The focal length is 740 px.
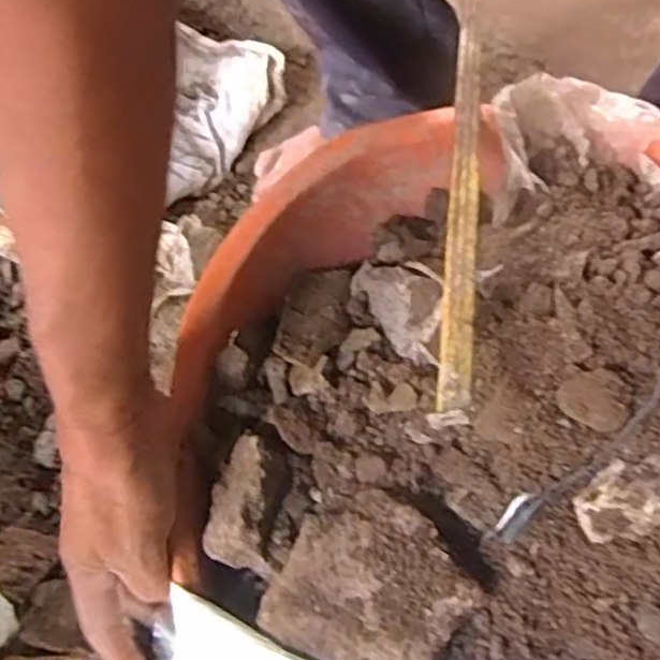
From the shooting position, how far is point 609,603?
33.2 centimetres

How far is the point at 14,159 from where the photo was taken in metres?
0.319

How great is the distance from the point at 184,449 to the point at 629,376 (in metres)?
0.242

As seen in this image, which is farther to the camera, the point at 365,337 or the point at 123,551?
the point at 365,337

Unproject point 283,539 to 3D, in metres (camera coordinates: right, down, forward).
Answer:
(-0.024, 0.109, 0.385)

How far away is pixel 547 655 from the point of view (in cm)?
33.3

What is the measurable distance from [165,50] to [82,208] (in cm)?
8.1

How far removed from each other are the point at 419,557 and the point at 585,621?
0.080 meters

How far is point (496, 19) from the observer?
77.1 centimetres

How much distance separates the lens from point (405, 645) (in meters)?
0.327

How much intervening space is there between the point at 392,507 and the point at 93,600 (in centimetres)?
16.8

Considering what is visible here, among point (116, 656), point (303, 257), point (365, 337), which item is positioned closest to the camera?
point (116, 656)

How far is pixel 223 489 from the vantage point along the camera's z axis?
0.396m

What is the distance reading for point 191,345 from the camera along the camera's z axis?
436mm

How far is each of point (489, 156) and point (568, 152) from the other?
5.0 cm

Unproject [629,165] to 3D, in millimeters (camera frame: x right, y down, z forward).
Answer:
(196, -107, 482)

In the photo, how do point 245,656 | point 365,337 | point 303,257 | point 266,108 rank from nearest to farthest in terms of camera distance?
point 245,656 < point 365,337 < point 303,257 < point 266,108

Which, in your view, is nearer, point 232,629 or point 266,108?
point 232,629

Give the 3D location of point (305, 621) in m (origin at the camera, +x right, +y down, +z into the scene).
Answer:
(-0.012, 0.138, 0.348)

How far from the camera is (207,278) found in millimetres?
453

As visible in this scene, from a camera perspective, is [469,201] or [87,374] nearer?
[87,374]

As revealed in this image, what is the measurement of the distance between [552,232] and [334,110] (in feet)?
0.777

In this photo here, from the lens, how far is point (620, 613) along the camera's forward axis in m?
0.329
